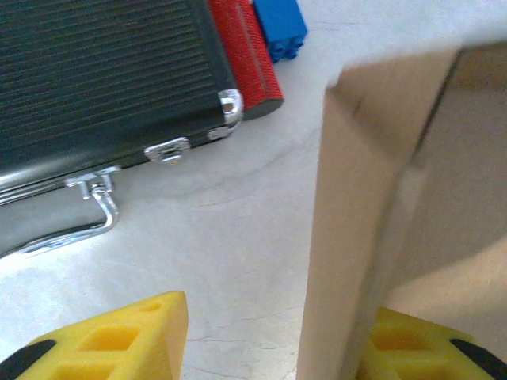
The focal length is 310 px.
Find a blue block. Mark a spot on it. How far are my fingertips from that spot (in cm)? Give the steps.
Where the fingertips would meet: pixel (251, 308), depth ≈ 9.3 cm
Blue block: pixel (281, 28), depth ≈ 22.8 cm
Ahead = object depth − fingertip depth = 22.8 − 9.3 = 13.5 cm
Right of the fingertips ≈ 2.3 cm
Down from the fingertips ≈ -15.5 cm
Distance = √(ahead² + right² + down²) = √(13.5² + 2.3² + (-15.5)²) = 20.7 cm
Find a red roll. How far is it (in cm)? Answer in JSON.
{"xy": [249, 55], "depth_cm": 21.3}
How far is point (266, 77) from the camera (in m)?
0.215
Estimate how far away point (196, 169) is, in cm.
23.9
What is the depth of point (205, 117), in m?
0.182
